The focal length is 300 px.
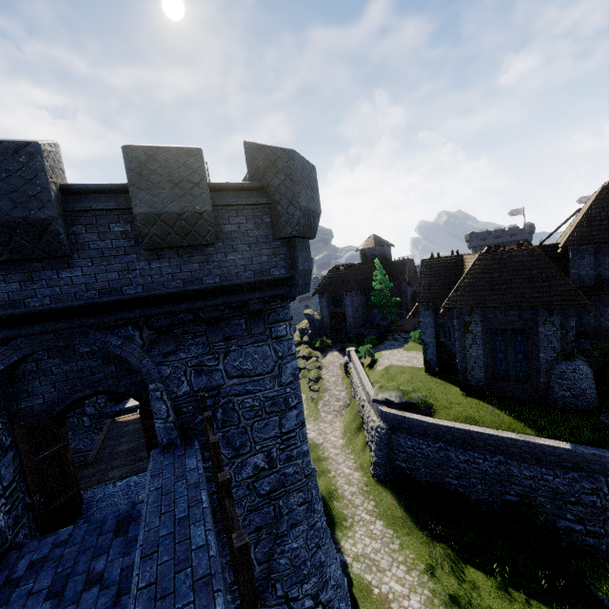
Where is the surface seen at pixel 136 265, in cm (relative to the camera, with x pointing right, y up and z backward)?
(-327, 75, -593)

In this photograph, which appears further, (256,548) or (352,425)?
(352,425)

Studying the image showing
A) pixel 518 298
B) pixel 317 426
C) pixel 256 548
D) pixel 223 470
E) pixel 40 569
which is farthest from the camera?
pixel 317 426

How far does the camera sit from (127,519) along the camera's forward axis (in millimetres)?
6145

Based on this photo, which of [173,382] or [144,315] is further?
[173,382]

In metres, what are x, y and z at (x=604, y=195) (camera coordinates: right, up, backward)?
(17.75, 6.44, -18.00)

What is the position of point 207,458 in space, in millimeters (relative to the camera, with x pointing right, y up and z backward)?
(-2260, -3596, -7125)

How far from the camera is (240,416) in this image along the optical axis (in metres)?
7.38

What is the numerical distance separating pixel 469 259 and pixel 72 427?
2533 cm

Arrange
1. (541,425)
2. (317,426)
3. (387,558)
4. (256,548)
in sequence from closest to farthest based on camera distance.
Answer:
(256,548) → (387,558) → (541,425) → (317,426)

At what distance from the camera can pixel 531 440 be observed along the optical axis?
48.6 feet

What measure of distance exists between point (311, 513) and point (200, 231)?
7810mm

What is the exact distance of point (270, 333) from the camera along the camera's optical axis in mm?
7570

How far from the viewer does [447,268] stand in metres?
23.5

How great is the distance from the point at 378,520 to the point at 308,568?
1112 centimetres

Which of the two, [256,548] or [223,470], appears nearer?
[223,470]

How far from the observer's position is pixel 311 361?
127ft

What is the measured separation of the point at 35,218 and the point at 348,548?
1880cm

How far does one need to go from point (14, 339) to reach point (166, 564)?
4.82 m

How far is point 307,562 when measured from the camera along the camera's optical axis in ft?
26.4

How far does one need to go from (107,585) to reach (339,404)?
25901 mm

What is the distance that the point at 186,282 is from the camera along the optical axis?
6.29 metres

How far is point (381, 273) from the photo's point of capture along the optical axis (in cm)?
4106
